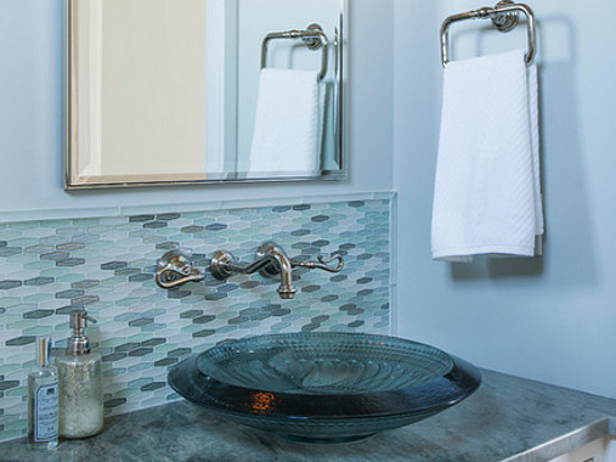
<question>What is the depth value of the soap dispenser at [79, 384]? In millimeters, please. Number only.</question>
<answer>1726</answer>
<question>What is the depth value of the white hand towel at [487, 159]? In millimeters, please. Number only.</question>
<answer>2051</answer>
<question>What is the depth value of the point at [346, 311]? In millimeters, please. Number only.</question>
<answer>2226</answer>
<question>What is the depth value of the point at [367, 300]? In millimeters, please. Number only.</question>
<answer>2270</answer>
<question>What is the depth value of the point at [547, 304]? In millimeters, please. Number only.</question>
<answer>2054</answer>
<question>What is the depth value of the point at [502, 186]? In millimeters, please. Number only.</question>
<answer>2018</answer>
